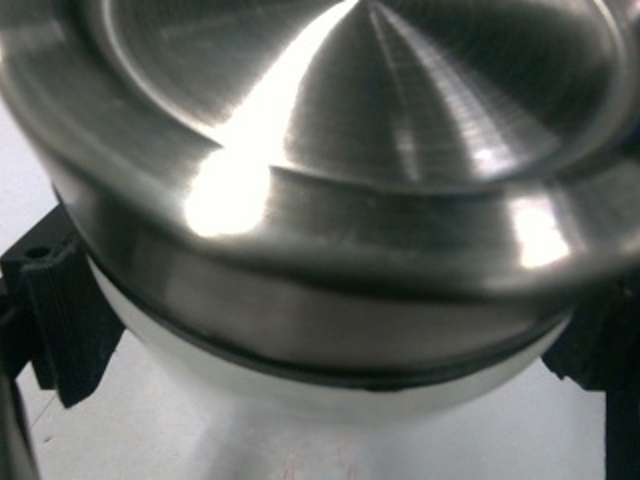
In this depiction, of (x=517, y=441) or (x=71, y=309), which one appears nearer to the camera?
(x=71, y=309)

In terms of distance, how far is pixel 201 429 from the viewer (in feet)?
0.524

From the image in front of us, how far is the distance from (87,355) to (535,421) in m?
0.172

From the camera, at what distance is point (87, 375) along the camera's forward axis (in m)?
0.078

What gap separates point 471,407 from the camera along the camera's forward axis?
0.179 metres

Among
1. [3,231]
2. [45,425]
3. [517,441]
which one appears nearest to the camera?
[45,425]

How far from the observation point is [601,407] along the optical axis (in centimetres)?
18.7

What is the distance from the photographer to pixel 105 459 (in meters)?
0.149

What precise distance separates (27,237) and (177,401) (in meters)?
0.109

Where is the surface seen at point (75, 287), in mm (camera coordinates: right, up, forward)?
(-44, -8, 74)

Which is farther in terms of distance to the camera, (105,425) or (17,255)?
(105,425)

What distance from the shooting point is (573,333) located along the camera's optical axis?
83 millimetres

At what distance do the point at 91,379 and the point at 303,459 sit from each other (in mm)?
103

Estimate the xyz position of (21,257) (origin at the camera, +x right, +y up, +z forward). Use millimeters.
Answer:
(-51, -3, 70)

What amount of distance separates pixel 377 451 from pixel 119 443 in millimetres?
96

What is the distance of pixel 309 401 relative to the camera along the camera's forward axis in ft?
0.244

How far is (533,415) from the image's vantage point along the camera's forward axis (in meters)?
0.181
